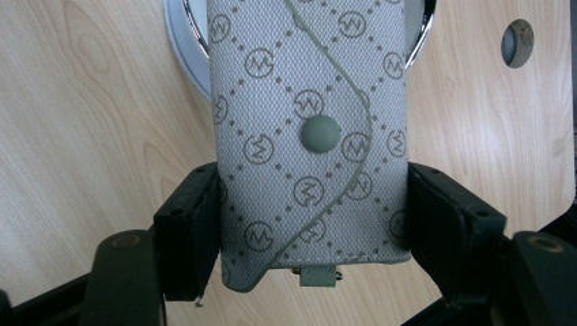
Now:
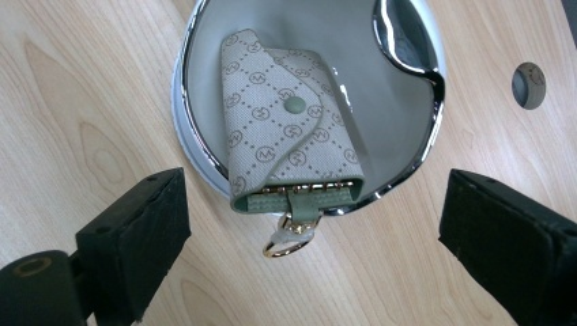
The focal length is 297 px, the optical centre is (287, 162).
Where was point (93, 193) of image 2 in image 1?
[77, 79]
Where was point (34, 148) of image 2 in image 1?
[13, 20]
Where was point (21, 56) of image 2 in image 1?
out of view
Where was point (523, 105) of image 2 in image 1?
[508, 63]
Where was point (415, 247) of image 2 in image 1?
hidden
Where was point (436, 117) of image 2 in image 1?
[422, 32]
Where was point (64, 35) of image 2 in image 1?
out of view
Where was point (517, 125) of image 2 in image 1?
[498, 81]
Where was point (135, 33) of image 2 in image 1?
out of view
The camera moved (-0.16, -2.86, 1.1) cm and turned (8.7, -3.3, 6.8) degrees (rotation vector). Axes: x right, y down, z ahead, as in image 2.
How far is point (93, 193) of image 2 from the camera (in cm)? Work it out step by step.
Same point in image 1: (77, 79)
Lens distortion: small
With the camera's turn undone = (77, 79) rotated by (-8.7, 3.3, -6.8) degrees = (101, 151)
Parallax in y = 151 − 193 = -42 px
Pixels from centre = 151 − 162 = -11 px
Depth = (focal length × move down − pixels from centre × move ahead) / parallax = (297 × (-2.86) − (-11) × 1.1) / (-42) = (-849.42 − (-12.1)) / (-42) = -837.32 / (-42) = 19.9 cm
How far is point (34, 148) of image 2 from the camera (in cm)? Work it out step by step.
Same point in image 1: (13, 20)
Lens distortion: small
With the camera's turn undone = (13, 20) rotated by (-8.7, 3.3, -6.8) degrees = (44, 106)
Parallax in y = 106 − 148 = -42 px
Pixels from centre = 106 − 162 = -56 px
Depth = (focal length × move down − pixels from centre × move ahead) / parallax = (297 × (-2.86) − (-56) × 1.1) / (-42) = (-849.42 − (-61.6)) / (-42) = -787.82 / (-42) = 18.8 cm
